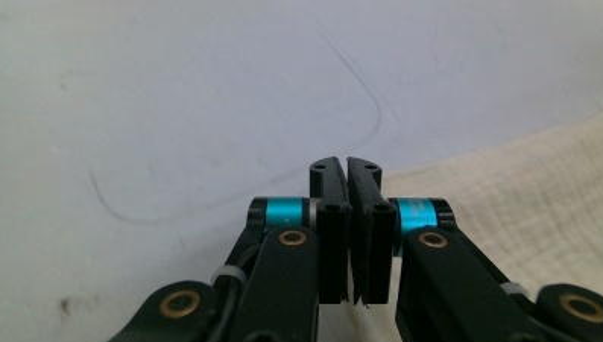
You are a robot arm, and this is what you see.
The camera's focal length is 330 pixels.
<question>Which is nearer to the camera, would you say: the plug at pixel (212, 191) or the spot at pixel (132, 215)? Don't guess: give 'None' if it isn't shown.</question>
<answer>None</answer>
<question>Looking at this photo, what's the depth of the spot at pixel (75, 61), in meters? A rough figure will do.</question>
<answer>0.18 metres</answer>
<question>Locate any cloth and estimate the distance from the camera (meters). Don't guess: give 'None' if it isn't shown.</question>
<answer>(536, 187), 0.16 metres</answer>
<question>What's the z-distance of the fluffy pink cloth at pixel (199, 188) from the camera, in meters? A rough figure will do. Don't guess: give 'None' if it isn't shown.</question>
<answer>None</answer>
